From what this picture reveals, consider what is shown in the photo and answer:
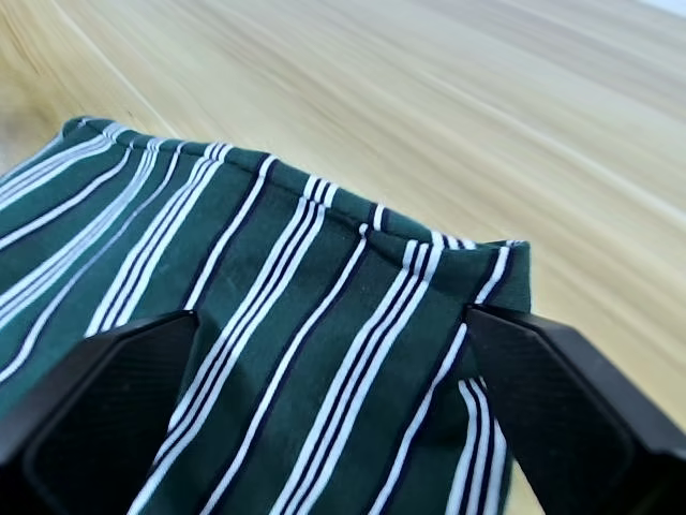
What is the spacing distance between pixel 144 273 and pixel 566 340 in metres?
0.135

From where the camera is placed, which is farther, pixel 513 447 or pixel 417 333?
pixel 417 333

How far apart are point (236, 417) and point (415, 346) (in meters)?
0.062

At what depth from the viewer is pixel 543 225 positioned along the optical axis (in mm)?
151

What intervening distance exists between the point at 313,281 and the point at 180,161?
0.099 m

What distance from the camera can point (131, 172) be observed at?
0.161 metres

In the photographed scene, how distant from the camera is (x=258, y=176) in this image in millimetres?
149

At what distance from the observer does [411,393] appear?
99mm

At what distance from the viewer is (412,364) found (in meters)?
0.102

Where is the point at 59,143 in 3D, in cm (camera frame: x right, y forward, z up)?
(-15.4, 17.8, 7.3)

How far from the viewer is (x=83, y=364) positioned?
61 mm

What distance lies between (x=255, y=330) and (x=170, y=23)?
31.9 cm

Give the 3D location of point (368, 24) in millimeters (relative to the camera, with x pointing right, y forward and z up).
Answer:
(25, 278, 214)

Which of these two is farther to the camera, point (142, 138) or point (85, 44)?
point (85, 44)

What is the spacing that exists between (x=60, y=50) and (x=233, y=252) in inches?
11.14

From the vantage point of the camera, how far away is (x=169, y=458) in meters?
0.101

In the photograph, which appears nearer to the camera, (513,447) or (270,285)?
(513,447)

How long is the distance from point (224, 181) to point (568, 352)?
0.141m

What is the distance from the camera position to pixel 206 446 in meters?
0.104

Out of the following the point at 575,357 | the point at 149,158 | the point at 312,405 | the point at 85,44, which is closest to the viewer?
the point at 575,357

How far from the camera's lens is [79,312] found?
0.371 feet

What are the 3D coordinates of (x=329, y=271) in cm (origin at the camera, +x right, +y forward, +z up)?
(-0.3, 11.8, 0.1)

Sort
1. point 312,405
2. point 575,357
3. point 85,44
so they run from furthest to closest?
point 85,44, point 312,405, point 575,357
